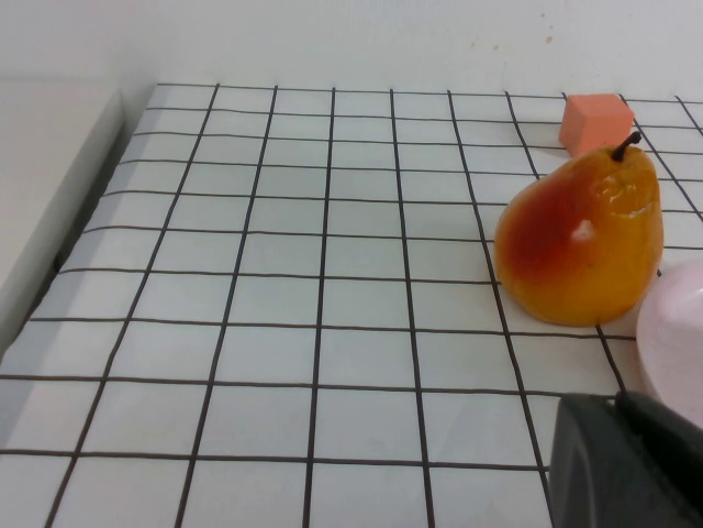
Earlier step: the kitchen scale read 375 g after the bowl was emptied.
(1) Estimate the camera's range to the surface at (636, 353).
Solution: Roughly 0.393 m.
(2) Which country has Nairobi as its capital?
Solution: Kenya
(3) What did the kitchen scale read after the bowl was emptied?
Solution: 375 g
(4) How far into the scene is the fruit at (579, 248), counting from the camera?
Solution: Close to 0.359 m.
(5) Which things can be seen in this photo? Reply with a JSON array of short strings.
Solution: ["pear", "orange block", "pale pink rounded object", "dark gripper part", "white surface with black grid lines"]
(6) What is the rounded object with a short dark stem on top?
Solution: A pear, possibly a toy one
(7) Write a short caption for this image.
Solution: Workspace with objects on a black-lined grid
